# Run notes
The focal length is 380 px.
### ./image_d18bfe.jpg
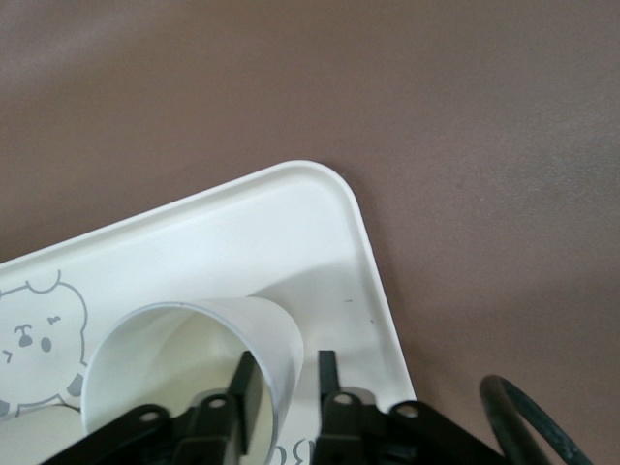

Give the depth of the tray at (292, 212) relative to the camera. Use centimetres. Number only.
20.5
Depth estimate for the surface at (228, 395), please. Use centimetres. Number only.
12.1
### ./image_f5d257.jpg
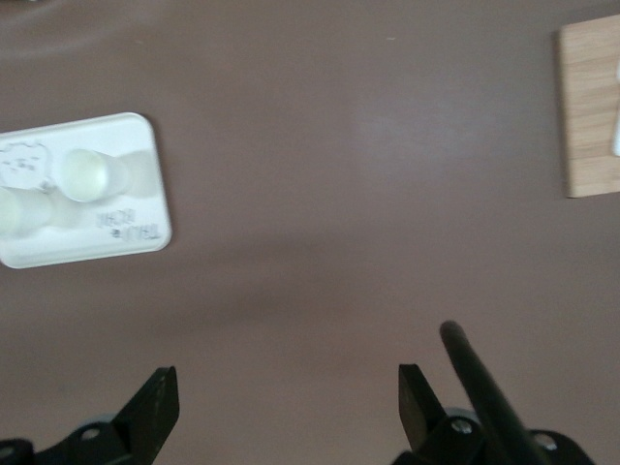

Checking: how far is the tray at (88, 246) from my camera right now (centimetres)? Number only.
62.1
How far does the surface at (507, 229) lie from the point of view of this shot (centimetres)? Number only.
56.3
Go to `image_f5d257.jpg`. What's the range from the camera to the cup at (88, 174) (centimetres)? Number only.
53.7
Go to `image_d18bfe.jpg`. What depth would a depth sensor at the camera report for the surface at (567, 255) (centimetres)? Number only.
18.2
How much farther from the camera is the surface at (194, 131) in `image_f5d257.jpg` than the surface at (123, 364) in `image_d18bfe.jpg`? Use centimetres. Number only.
42.4
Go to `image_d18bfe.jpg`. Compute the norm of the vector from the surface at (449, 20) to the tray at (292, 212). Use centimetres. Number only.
13.1
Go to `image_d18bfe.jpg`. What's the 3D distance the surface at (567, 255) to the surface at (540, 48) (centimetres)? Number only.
10.5
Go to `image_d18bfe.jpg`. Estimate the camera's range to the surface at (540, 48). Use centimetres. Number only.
18.6
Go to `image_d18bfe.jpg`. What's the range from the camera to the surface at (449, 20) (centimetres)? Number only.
19.6
